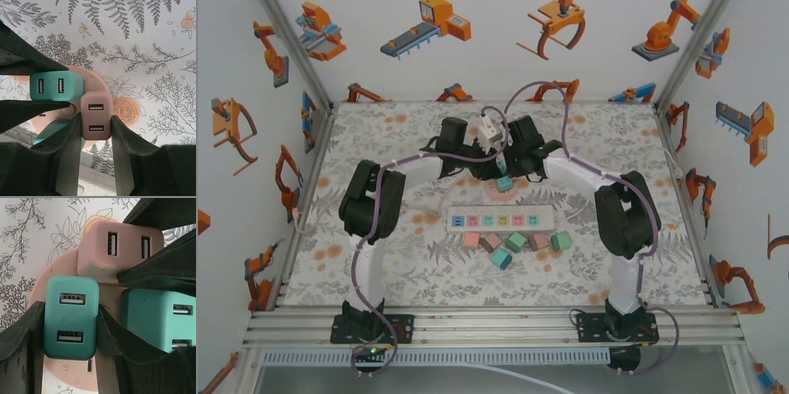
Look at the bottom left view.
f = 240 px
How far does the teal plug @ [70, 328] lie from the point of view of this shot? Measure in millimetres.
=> 115 mm, roughly.
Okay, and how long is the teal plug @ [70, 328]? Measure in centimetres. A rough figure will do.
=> About 4 cm.
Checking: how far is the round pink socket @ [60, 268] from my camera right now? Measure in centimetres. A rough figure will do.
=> Maybe 16 cm.
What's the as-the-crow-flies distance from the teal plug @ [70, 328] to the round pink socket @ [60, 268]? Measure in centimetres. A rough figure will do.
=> Straight line: 6 cm.
